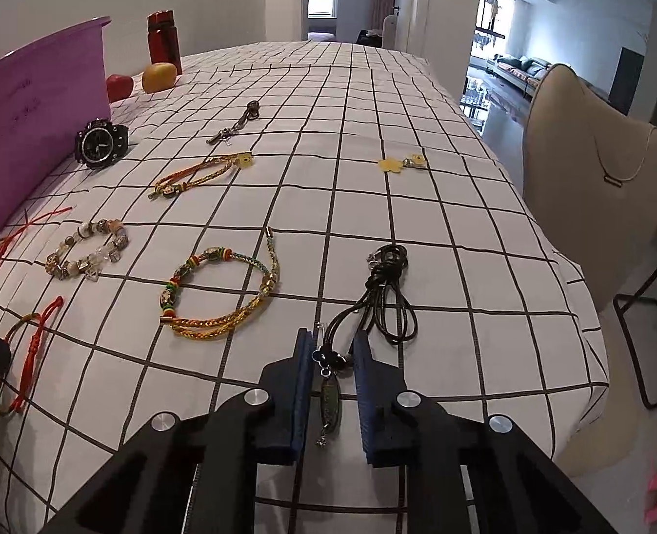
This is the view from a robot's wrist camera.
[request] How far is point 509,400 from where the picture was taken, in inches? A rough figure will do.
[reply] ~4 inches
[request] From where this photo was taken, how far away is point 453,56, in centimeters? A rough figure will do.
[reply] ~161 centimeters
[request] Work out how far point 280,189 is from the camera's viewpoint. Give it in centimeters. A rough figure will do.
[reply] ~21 centimeters
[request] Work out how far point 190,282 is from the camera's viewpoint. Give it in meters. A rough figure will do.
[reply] ~0.15 meters
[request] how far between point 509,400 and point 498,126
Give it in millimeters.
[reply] ~3845 millimeters
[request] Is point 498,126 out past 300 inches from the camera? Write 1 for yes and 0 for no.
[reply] 0
